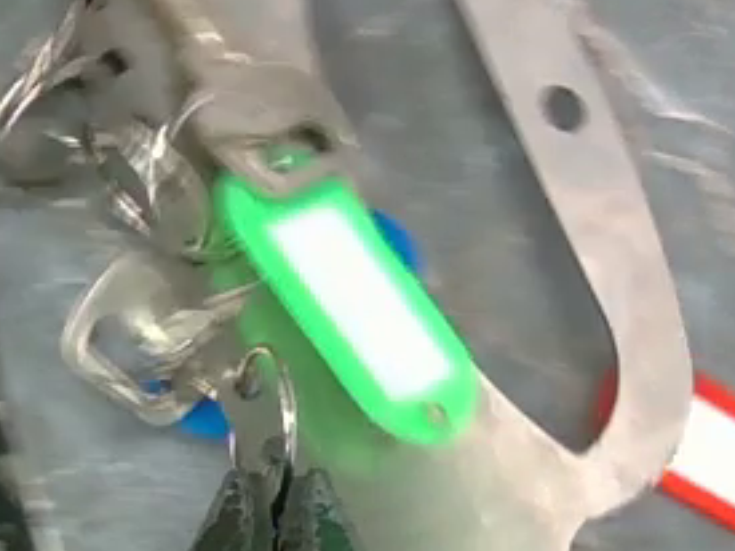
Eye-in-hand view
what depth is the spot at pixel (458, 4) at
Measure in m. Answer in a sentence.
Seen from the camera, the spot at pixel (458, 4) lies at a depth of 0.200 metres.

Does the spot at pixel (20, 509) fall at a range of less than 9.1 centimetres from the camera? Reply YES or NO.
NO.

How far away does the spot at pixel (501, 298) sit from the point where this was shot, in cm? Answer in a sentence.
The estimated depth of the spot at pixel (501, 298) from the camera is 19.8 centimetres.

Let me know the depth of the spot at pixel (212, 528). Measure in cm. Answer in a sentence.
The range from the camera to the spot at pixel (212, 528) is 12.0 centimetres.

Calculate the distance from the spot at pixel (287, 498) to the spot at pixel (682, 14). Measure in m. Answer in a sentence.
The direct distance between the spot at pixel (287, 498) and the spot at pixel (682, 14) works out to 0.131 metres.

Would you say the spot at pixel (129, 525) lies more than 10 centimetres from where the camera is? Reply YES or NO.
YES.

